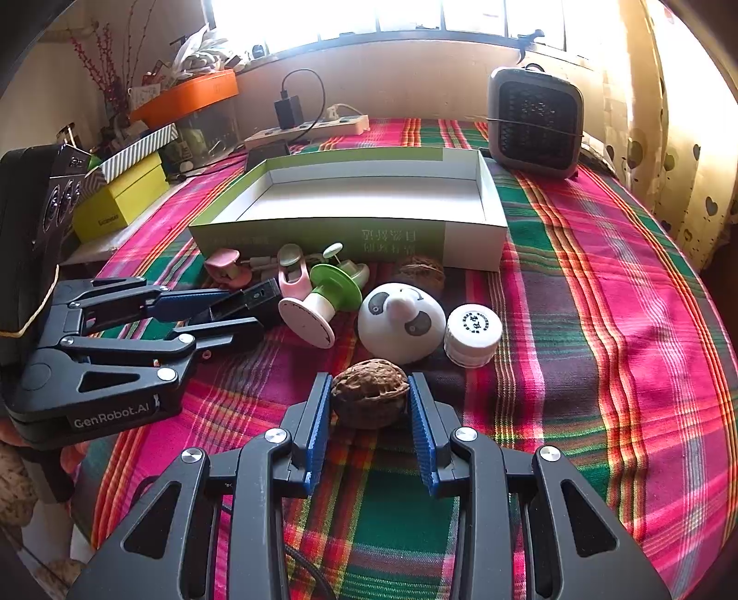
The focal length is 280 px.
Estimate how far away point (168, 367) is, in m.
0.088
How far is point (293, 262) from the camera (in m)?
0.165
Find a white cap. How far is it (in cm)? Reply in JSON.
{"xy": [473, 336], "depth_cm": 12.0}
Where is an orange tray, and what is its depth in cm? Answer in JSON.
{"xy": [206, 90], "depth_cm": 39.4}
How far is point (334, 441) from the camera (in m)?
0.114
